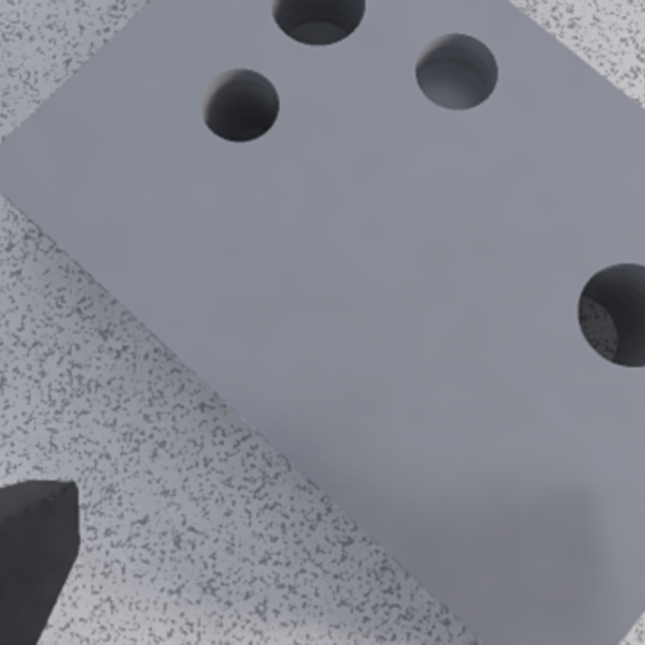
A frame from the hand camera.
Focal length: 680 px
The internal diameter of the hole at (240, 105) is 0.6 inches.
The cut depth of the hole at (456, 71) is 0.4 inches.
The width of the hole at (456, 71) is 0.7 inches.
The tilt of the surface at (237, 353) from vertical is 90°.
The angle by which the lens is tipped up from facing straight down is 10°.
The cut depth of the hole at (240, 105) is 1.1 inches.
